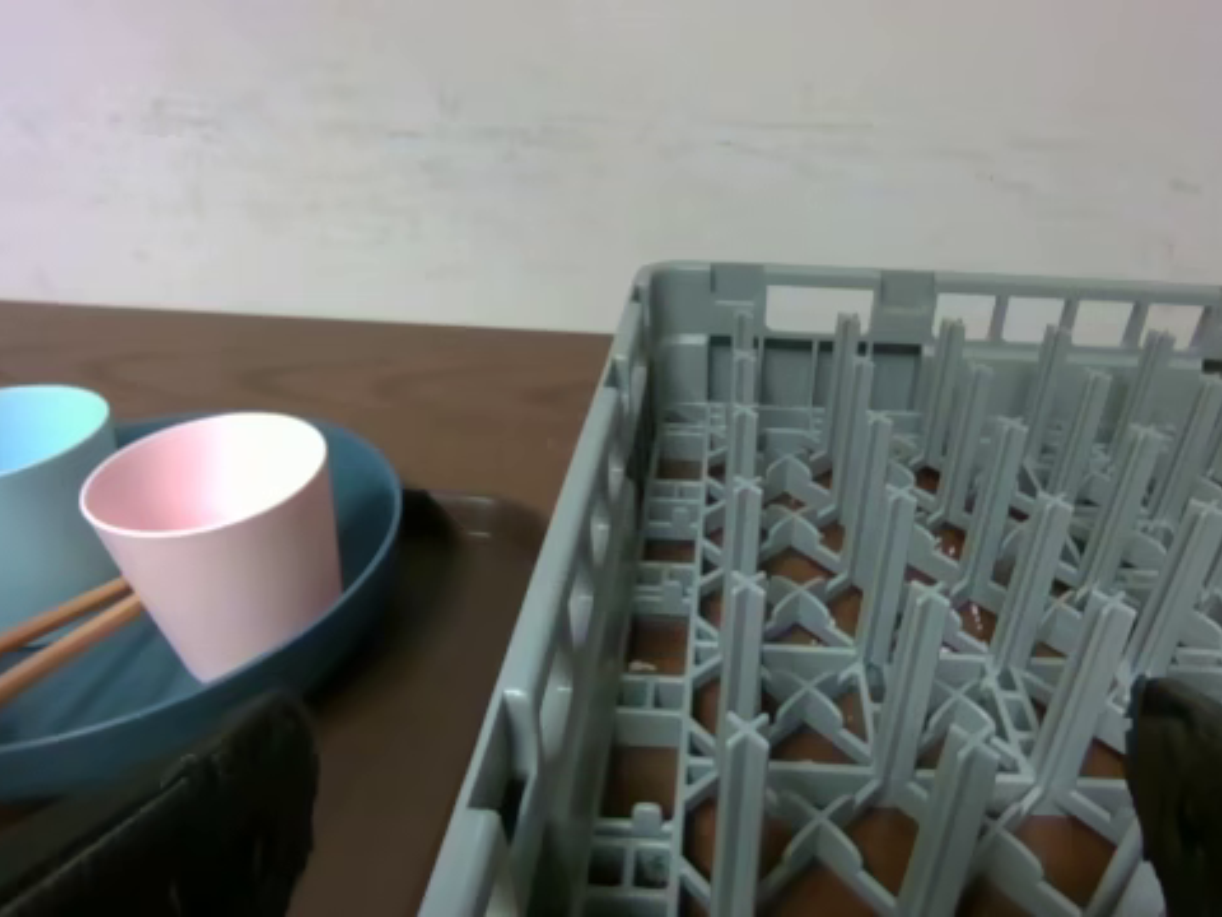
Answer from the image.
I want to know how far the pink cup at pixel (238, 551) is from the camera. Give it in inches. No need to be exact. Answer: 10 inches.
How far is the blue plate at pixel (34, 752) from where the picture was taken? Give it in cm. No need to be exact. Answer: 23 centimeters.
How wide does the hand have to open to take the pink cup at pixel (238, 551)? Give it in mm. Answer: 72 millimeters.
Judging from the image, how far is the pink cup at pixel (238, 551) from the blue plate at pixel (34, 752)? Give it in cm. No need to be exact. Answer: 7 centimeters.
